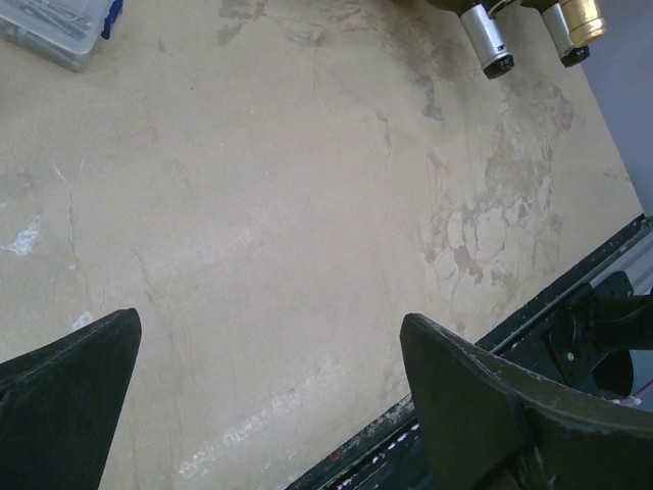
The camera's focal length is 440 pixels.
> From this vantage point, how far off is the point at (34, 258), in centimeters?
about 28.2 cm
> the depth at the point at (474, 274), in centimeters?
about 49.7 cm
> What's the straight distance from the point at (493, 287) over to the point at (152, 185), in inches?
about 14.9 in
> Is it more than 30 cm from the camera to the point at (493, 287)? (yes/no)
yes
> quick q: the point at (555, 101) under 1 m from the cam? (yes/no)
yes
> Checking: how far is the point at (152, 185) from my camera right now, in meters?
about 0.333 m
